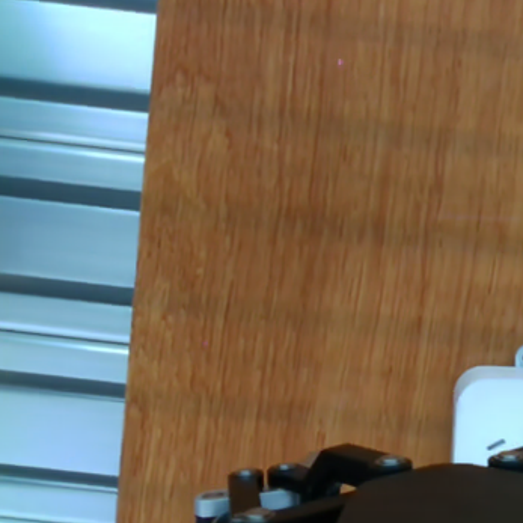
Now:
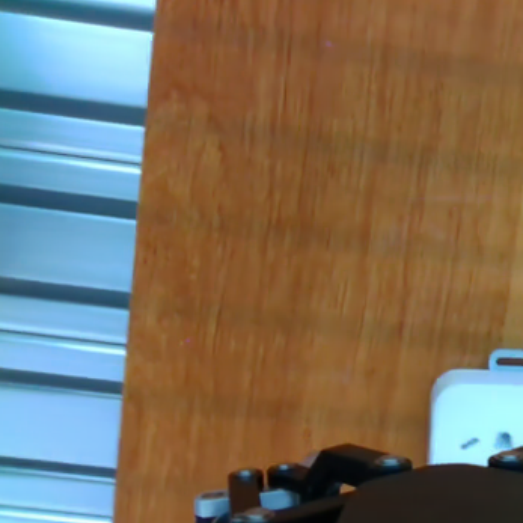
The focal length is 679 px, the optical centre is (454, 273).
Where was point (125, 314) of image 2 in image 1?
[129, 311]
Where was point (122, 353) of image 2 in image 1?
[126, 352]
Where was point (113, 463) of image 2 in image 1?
[116, 471]
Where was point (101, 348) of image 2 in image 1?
[108, 348]
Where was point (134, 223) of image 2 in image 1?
[138, 215]
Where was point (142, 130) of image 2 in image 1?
[146, 116]
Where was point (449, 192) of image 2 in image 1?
[469, 176]
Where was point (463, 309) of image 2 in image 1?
[485, 302]
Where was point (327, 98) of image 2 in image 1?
[339, 79]
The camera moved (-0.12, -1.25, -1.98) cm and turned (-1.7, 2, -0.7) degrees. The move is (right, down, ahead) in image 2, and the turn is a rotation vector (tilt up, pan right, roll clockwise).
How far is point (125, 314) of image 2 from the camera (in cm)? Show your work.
Same point in image 1: (129, 311)
Lens distortion: small
Corrected for the turn = (129, 311) rotated by (1.7, -2, 0.7) degrees = (99, 287)
Shift in y = 287 - 314 = -27 px
Pixels from centre = 287 - 273 = 14 px
Depth = (focal length · move down - pixels from centre · move ahead) / shift = (679 · (-1.25) - 14 · (-1.98)) / (-27) = (-848.75 - (-27.72)) / (-27) = -821.03 / (-27) = 30.4 cm
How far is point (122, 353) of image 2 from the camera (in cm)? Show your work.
Same point in image 1: (126, 352)
Lens distortion: small
Corrected for the turn = (126, 352) rotated by (1.7, -2, 0.7) degrees = (96, 329)
Shift in x = 96 - 122 = -26 px
Pixels from centre = 96 - 454 = -358 px
Depth = (focal length · move right - pixels from centre · move ahead) / shift = (679 · (-0.12) - (-358) · (-1.98)) / (-26) = (-81.48 - 708.84) / (-26) = -790.32 / (-26) = 30.4 cm
